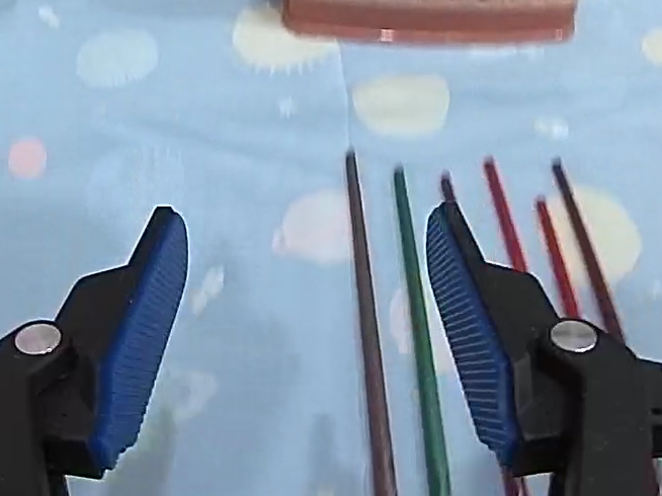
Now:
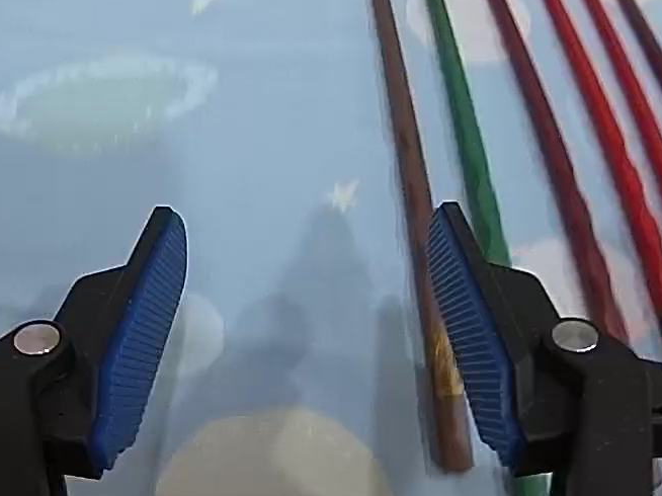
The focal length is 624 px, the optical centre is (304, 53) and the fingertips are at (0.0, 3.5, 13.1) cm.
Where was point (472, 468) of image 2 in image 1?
out of view
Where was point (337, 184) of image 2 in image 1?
[319, 492]
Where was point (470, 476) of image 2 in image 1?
out of view
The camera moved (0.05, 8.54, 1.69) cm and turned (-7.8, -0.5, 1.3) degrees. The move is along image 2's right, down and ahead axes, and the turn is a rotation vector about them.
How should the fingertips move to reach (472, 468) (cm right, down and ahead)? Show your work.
Same point in image 1: out of view, so can't triangulate
Depth ≈ 12.0 cm
Right of the camera ≈ 4.0 cm
Down from the camera ≈ 9.8 cm
Offset = (right, down, depth) − fingertips = (4.0, 9.8, 12.0) − (0.0, 3.5, 13.1) = (4.0, 6.3, -1.1) cm
If I closed now, would that point be between the fingertips? no
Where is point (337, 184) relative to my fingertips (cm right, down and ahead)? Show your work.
Same point in image 1: (319, 492)
Lens distortion: too large to triangulate
Depth ≈ 17.5 cm
Right of the camera = (x − centre x) × depth ÷ focal length = (337 − 304) × 17.5 ÷ 624 = 0.9 cm
Down from the camera = (y − centre y) × depth ÷ focal length = (184 − 53) × 17.5 ÷ 624 = 3.7 cm
Offset = (right, down, depth) − fingertips = (0.9, 3.7, 17.5) − (0.0, 3.5, 13.1) = (0.9, 0.2, 4.4) cm
If I closed now, would that point be between the fingertips? no
